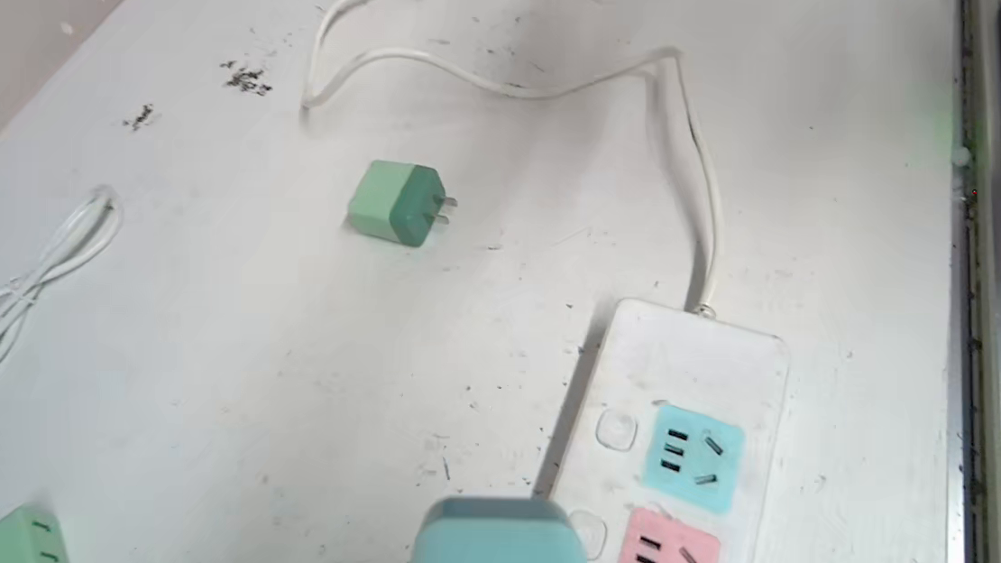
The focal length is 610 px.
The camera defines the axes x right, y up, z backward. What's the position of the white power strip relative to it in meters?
0.069, -0.076, -0.247

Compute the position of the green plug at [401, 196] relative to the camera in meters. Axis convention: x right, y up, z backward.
-0.056, 0.037, -0.358

